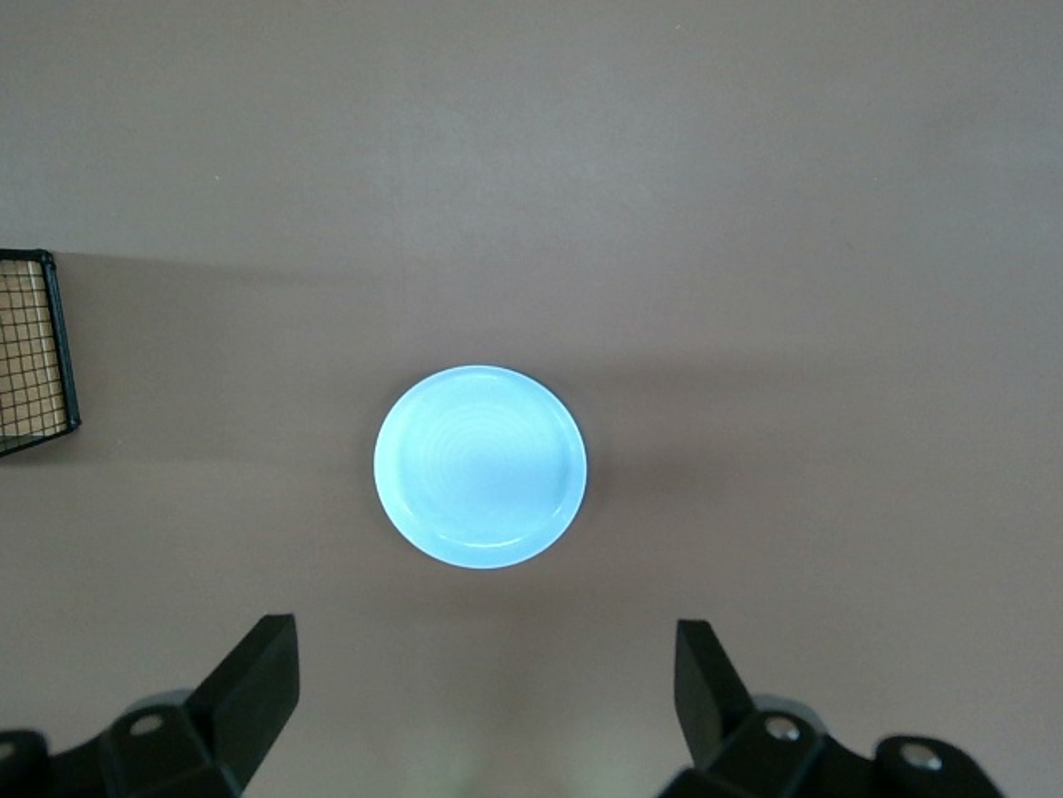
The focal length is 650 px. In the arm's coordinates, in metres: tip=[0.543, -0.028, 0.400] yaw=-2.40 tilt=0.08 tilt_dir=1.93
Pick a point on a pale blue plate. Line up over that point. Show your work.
Pale blue plate: pixel (482, 456)
Spot straight below the gripper: (531, 385)
Error right in the image ≈ -0.045 m
Error up in the image ≈ -0.065 m
Image right, in the arm's axes = (cos(yaw), sin(yaw)) = (cos(-2.40), sin(-2.40)) = (-0.737, -0.675)
Image up, in the arm's axes = (-sin(yaw), cos(yaw)) = (0.675, -0.737)
Move = error right · image right + error up · image up = -0.045 · (-0.737, -0.675) + (-0.065) · (0.675, -0.737) = (-0.011, 0.078) m
Goal = tip + move = (0.543, -0.028) + (-0.011, 0.078) = (0.532, 0.050) m
Distance to move = √((-0.011)² + 0.078²) = 0.079 m
Already lined up (within 0.02 m)? 0.079 ≥ 0.02, so no
